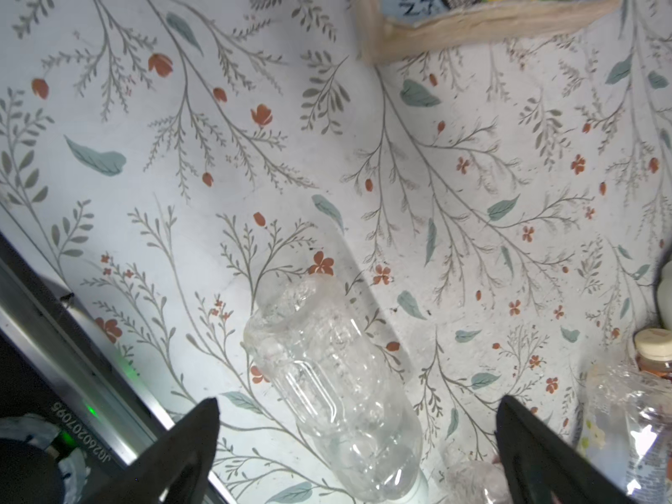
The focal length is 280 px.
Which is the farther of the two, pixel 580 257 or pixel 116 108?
pixel 580 257

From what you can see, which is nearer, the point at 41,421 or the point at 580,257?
the point at 41,421

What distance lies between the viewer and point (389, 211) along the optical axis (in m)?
0.207

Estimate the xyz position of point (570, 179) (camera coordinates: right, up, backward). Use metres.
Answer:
(0.215, 0.062, -0.243)

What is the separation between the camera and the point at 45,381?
173 millimetres

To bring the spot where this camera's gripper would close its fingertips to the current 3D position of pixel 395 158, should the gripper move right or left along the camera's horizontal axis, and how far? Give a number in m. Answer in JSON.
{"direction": "right", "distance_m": 0.038}

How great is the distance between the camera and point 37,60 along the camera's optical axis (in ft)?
0.515

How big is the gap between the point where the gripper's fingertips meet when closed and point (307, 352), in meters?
0.050

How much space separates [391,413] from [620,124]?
324mm

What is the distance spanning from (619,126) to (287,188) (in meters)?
0.316

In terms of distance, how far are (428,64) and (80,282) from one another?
25.8cm

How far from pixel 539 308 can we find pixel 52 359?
359 millimetres

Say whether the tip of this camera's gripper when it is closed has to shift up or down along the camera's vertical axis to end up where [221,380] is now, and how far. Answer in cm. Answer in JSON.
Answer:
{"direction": "down", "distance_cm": 2.8}

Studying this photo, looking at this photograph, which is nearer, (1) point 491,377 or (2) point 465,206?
(2) point 465,206

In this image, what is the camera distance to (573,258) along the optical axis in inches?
9.97

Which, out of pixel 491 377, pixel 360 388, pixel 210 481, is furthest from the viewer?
pixel 491 377

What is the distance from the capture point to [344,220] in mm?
200

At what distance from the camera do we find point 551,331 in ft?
0.842

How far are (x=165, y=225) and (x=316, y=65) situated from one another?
0.133 m

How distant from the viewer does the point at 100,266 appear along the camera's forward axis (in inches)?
6.79

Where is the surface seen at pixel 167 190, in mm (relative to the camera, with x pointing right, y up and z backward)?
(-99, 34, -176)

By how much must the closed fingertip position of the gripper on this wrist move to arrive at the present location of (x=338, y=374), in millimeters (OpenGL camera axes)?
(-4, -9, -54)

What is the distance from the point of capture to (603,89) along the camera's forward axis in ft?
0.790

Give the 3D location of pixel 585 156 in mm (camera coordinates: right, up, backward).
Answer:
(230, 82, -244)

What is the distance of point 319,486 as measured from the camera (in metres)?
0.217

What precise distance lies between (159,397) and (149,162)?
13.5 centimetres

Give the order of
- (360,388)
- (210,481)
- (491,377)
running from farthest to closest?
1. (491,377)
2. (210,481)
3. (360,388)
